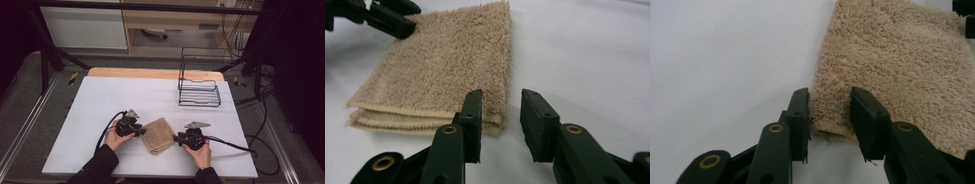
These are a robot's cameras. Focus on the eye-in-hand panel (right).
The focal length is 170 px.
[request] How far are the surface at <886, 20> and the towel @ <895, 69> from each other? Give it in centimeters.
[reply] Approximately 5.2 centimeters
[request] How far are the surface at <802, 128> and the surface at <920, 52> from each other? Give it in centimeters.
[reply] Approximately 12.3 centimeters
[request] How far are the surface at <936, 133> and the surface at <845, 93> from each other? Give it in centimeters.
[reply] Approximately 6.2 centimeters
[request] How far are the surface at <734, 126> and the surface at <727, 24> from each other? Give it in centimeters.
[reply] Approximately 8.5 centimeters
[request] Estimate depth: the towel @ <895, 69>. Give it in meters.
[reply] Approximately 0.122 meters
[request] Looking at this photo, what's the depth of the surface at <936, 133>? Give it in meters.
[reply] Approximately 0.102 meters
